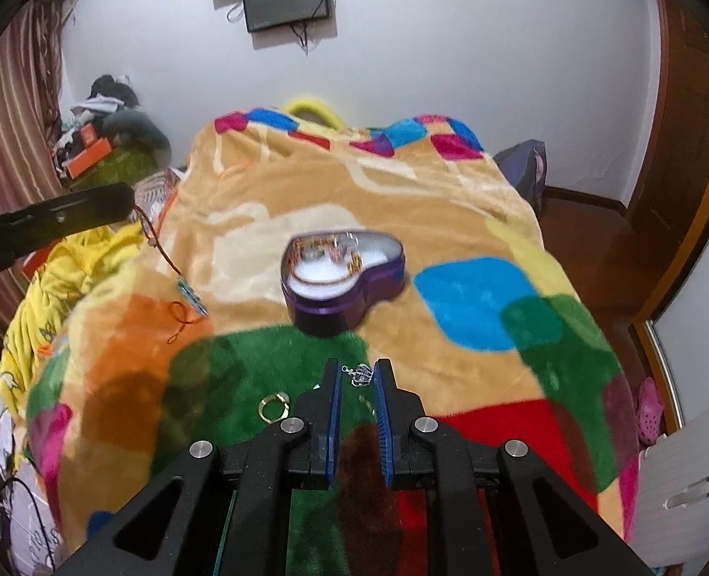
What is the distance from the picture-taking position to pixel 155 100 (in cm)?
115.2

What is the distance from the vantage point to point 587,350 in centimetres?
17.5

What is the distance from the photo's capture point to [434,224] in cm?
29.4

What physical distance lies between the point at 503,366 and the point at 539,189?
134.1 centimetres

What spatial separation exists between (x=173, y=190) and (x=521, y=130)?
1.554 metres

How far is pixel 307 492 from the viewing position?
0.125m

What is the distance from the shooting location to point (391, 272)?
21.5 cm

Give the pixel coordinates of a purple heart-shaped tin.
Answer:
(345, 278)

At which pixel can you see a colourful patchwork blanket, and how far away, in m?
[481, 306], 0.208 m

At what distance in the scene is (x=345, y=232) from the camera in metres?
0.255

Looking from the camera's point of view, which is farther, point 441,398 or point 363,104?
point 363,104

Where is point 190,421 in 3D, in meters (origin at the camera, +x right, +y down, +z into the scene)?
(-0.106, 0.085, 0.154)

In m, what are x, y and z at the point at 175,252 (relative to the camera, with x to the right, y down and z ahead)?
(-0.205, -0.042, 0.291)

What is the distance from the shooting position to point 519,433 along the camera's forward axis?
0.426 feet

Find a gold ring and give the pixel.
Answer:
(274, 406)

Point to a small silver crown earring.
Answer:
[362,375]

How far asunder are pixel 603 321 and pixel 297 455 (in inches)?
48.94

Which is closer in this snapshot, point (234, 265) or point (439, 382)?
point (439, 382)

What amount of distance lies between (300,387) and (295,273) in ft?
0.294

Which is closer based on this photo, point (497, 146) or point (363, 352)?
point (363, 352)

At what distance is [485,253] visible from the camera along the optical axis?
0.825 ft

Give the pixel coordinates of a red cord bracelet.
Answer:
(191, 296)
